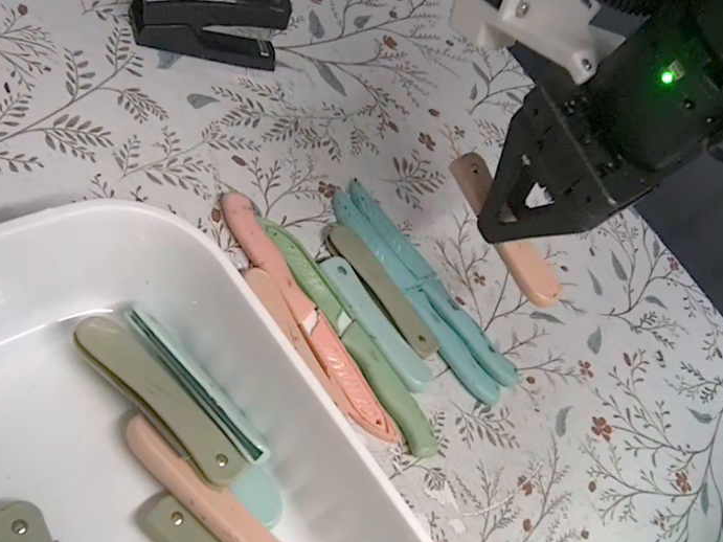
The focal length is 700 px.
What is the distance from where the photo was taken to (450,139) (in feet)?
2.005

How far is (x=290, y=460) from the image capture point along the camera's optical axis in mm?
342

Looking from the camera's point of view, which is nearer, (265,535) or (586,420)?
(265,535)

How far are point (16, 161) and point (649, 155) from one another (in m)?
0.321

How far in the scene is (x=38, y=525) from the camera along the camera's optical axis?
0.276 m

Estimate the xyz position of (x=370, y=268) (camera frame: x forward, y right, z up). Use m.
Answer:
(0.461, 0.006, -0.001)

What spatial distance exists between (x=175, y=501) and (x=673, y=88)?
0.279 meters

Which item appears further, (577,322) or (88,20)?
(577,322)

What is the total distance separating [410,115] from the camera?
600mm

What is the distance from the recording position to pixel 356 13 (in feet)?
2.109

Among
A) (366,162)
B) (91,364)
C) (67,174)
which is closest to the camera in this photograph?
(91,364)

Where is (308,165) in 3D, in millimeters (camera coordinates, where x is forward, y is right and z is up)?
(499, -37, 65)

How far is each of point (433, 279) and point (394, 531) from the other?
0.692ft

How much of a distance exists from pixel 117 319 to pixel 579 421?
0.320 m

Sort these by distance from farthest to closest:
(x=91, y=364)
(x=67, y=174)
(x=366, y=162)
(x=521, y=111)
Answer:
(x=366, y=162) → (x=67, y=174) → (x=521, y=111) → (x=91, y=364)

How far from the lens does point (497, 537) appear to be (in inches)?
15.75

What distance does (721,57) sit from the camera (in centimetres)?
30.4

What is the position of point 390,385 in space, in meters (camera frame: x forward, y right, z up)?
(0.418, 0.017, -0.066)

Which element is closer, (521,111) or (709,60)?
(709,60)

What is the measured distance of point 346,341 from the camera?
0.422 meters

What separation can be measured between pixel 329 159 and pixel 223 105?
8.0cm

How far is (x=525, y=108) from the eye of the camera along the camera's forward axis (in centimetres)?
35.9

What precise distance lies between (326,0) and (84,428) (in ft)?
1.419
